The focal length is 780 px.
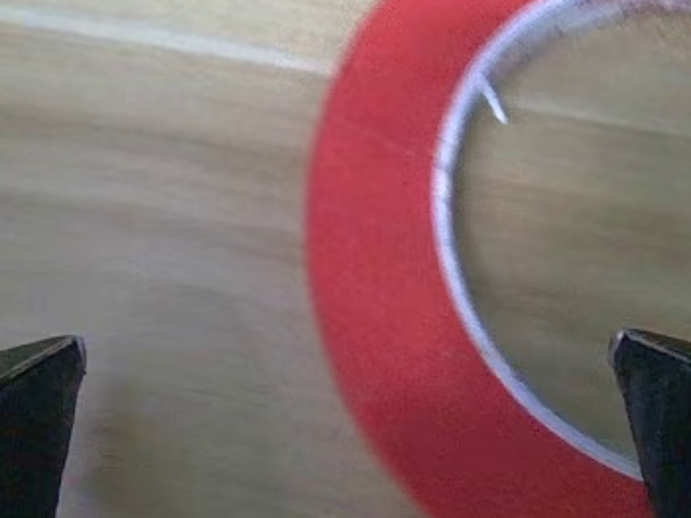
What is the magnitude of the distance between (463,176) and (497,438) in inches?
1.60

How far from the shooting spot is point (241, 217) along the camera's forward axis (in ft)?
0.392

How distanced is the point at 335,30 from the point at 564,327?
6.0cm

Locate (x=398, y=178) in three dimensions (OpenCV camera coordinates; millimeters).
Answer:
(8, -12, 116)

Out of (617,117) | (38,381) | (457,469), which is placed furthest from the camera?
(617,117)

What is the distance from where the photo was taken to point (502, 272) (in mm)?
117

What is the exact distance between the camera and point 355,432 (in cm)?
10.8

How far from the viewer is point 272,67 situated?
0.421 ft

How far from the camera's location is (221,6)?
0.132 m

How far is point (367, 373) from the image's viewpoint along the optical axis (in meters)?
0.107

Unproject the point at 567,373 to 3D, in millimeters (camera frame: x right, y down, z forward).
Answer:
(31, 16, 112)

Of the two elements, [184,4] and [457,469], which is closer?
[457,469]

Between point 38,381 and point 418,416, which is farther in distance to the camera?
point 418,416

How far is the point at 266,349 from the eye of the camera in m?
0.112

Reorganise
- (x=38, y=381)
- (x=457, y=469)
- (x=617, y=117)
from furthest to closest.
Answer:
(x=617, y=117) → (x=457, y=469) → (x=38, y=381)

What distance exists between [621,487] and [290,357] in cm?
4.7

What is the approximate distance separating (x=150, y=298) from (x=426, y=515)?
5.0 centimetres

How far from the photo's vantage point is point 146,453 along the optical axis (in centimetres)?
10.6

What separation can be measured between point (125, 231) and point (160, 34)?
1.38 inches

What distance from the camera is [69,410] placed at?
8.9cm

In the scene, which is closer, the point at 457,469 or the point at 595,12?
the point at 457,469

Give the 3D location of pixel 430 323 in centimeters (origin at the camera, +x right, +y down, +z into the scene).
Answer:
(1.2, 0.9, 10.9)

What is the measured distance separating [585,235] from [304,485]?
0.056 meters
